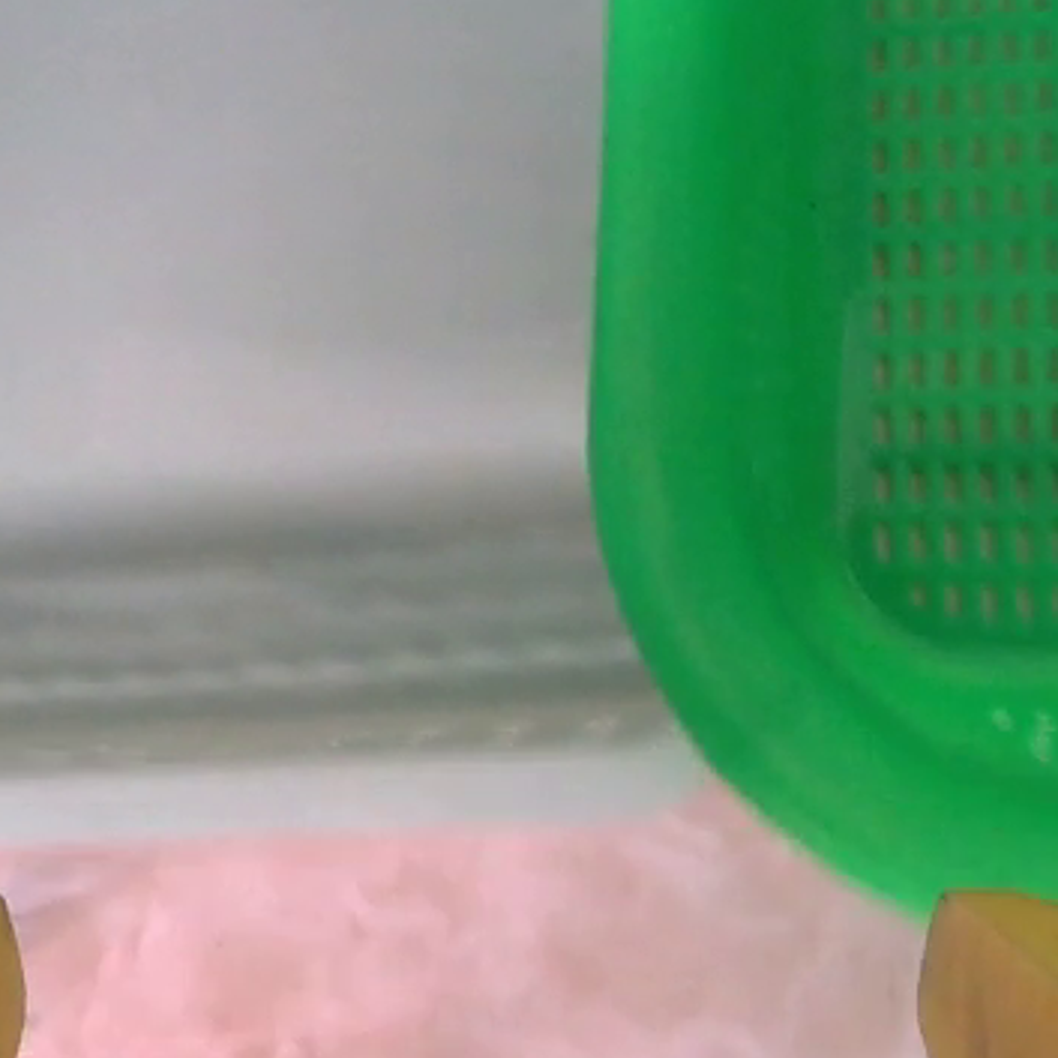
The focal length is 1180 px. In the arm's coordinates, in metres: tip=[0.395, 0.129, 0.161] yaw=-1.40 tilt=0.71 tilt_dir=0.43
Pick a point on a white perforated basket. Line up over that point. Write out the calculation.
White perforated basket: pixel (49, 199)
Spot straight below the gripper: (625, 845)
Gap right in the picture ≈ -0.135 m
Gap up in the picture ≈ 0.151 m
Picture right, in the arm's axes = (cos(yaw), sin(yaw)) = (cos(-1.40), sin(-1.40)) = (0.170, -0.985)
Picture up, in the arm's axes = (-sin(yaw), cos(yaw)) = (0.985, 0.170)
Move = gap right * picture right + gap up * picture up = -0.135 * (0.170, -0.985) + 0.151 * (0.985, 0.170) = (0.126, 0.159) m
Goal = tip + move = (0.395, 0.129) + (0.126, 0.159) = (0.521, 0.288) m
Length of the move = sqrt(0.126^2 + 0.159^2) = 0.203 m
Lined up to begin with (within 0.02 m)? 0.203 >= 0.02, so no
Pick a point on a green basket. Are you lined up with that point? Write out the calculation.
Green basket: pixel (1008, 385)
Spot straight below the gripper: (625, 845)
Gap right in the picture ≈ 0.079 m
Gap up in the picture ≈ 0.089 m
Picture right, in the arm's axes = (cos(yaw), sin(yaw)) = (cos(-1.40), sin(-1.40)) = (0.170, -0.985)
Picture up, in the arm's axes = (-sin(yaw), cos(yaw)) = (0.985, 0.170)
Move = gap right * picture right + gap up * picture up = 0.079 * (0.170, -0.985) + 0.089 * (0.985, 0.170) = (0.101, -0.063) m
Goal = tip + move = (0.395, 0.129) + (0.101, -0.063) = (0.496, 0.066) m
Length of the move = sqrt(0.101^2 + (-0.063)^2) = 0.119 m
Lined up (within 0.02 m)? 0.119 >= 0.02, so no
